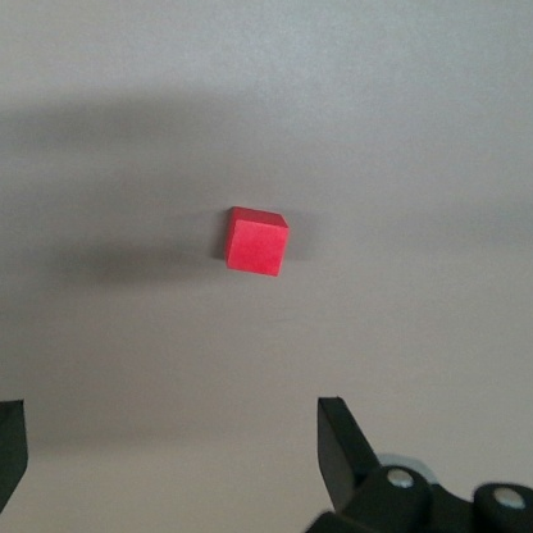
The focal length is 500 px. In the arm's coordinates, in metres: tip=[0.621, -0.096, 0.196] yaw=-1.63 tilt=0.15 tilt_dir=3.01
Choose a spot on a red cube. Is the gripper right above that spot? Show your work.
Red cube: at (258, 232)
Spot straight below the gripper: (190, 237)
Error right in the picture ≈ 0.045 m
Error up in the picture ≈ 0.013 m
Picture right, in the arm's axes = (cos(yaw), sin(yaw)) = (cos(-1.63), sin(-1.63)) = (-0.059, -0.998)
Picture up, in the arm's axes = (-sin(yaw), cos(yaw)) = (0.998, -0.059)
Move = error right × picture right + error up × picture up = 0.045 × (-0.059, -0.998) + 0.013 × (0.998, -0.059) = (0.010, -0.046) m
New position = tip + move = (0.621, -0.096) + (0.010, -0.046) = (0.631, -0.142) m
Length of the move = √(0.010² + (-0.046)²) = 0.047 m
Lined up (within 0.02 m)? 0.047 ≥ 0.02, so no
